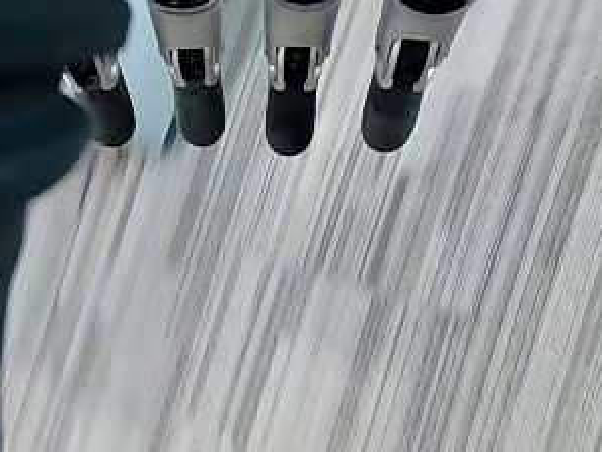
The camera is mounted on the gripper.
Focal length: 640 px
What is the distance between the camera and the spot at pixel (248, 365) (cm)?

72.1cm

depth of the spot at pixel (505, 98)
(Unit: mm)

654mm

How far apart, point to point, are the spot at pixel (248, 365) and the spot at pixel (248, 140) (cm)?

27.6cm

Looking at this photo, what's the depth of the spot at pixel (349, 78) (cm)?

74.5cm

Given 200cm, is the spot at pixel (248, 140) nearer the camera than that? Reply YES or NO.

YES

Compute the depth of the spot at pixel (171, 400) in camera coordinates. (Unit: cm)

76.3cm

